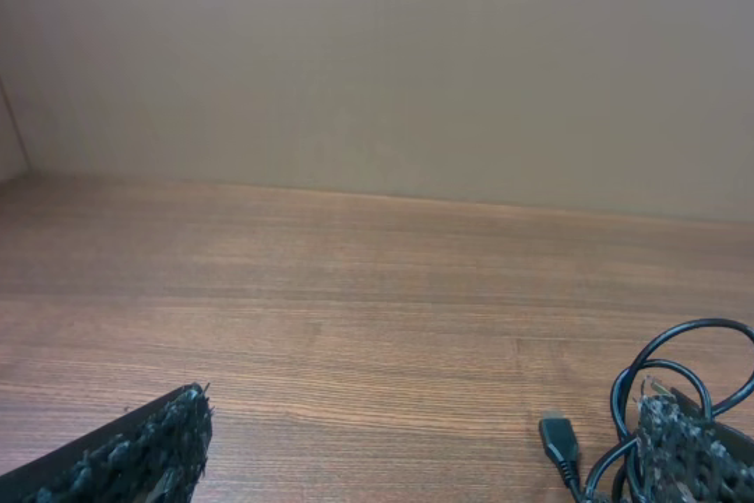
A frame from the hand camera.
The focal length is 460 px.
The black plug: lateral and vertical shift needed to align the TCP (inches)? Number only. Count right and up as positive. -> (3.2, -6.2)
How far forward until the jaws are level with the black plug (inches)? Number only. -> 5.4
